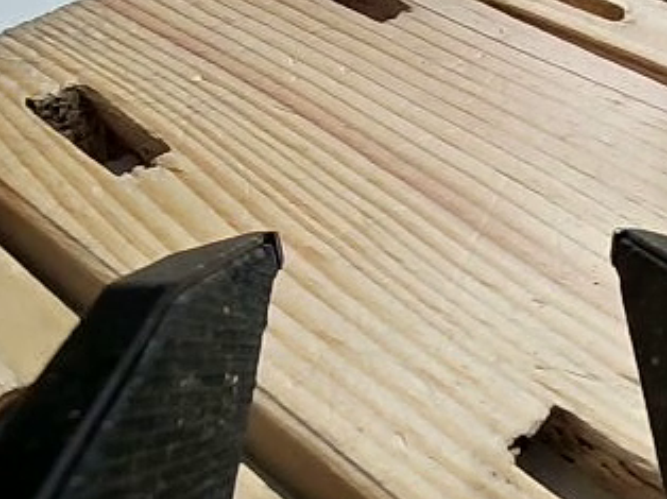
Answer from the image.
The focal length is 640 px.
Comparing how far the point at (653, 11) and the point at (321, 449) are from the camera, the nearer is the point at (321, 449).
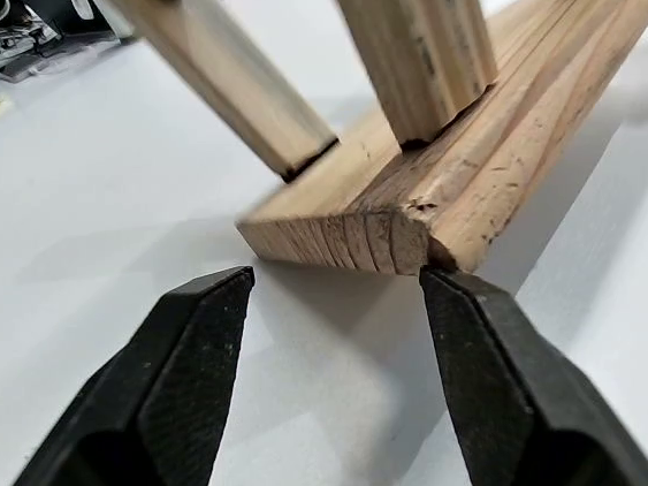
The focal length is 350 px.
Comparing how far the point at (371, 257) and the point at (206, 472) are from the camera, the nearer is the point at (206, 472).
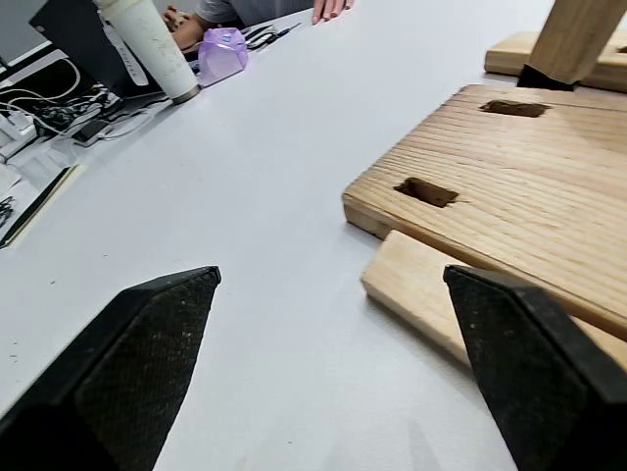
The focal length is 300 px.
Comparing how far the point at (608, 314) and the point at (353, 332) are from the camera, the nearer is the point at (608, 314).
